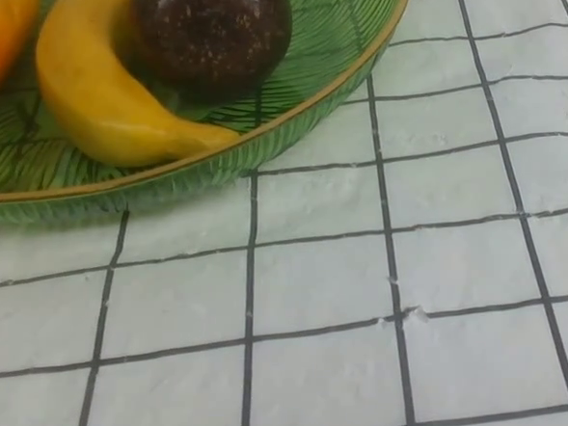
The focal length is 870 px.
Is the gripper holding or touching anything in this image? No gripper is visible
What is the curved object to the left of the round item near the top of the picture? It appears to be a yellow banana.
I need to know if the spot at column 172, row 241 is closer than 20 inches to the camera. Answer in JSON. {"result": true}
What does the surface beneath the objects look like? It is a white surface marked with a grid of dark lines.
